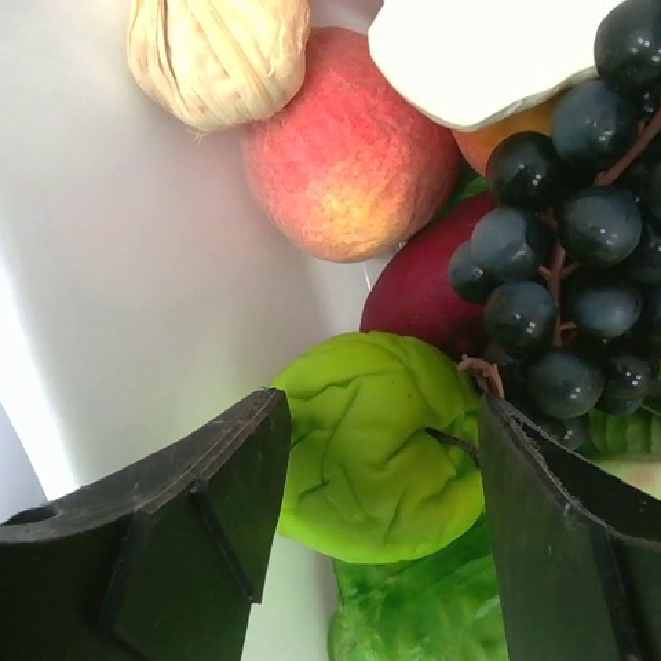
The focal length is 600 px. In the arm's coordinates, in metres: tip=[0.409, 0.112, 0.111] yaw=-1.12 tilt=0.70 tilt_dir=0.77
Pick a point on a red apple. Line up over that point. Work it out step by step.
Red apple: pixel (415, 309)
Going straight down, the gripper lands at: (381, 403)
Gap right in the image ≈ -0.004 m
Gap up in the image ≈ 0.015 m
Image right, in the arm's axes = (cos(yaw), sin(yaw)) = (cos(-1.12), sin(-1.12)) = (0.436, -0.900)
Image up, in the arm's axes = (-sin(yaw), cos(yaw)) = (0.900, 0.436)
Move = gap right × image right + gap up × image up = -0.004 × (0.436, -0.900) + 0.015 × (0.900, 0.436) = (0.012, 0.010) m
Target = tip + move = (0.409, 0.112) + (0.012, 0.010) = (0.421, 0.122) m
Length of the move = √(0.012² + 0.010²) = 0.016 m
Lined up before moving (within 0.02 m)? 0.016 < 0.02, so yes
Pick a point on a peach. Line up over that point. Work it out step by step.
Peach: pixel (354, 161)
Going straight down, the gripper lands at: (381, 403)
Gap right in the image ≈ -0.017 m
Gap up in the image ≈ 0.061 m
Image right, in the arm's axes = (cos(yaw), sin(yaw)) = (cos(-1.12), sin(-1.12)) = (0.436, -0.900)
Image up, in the arm's axes = (-sin(yaw), cos(yaw)) = (0.900, 0.436)
Move = gap right × image right + gap up × image up = -0.017 × (0.436, -0.900) + 0.061 × (0.900, 0.436) = (0.047, 0.042) m
Target = tip + move = (0.409, 0.112) + (0.047, 0.042) = (0.456, 0.154) m
Length of the move = √(0.047² + 0.042²) = 0.063 m
Lined up before moving (within 0.02 m)? 0.063 ≥ 0.02, so no
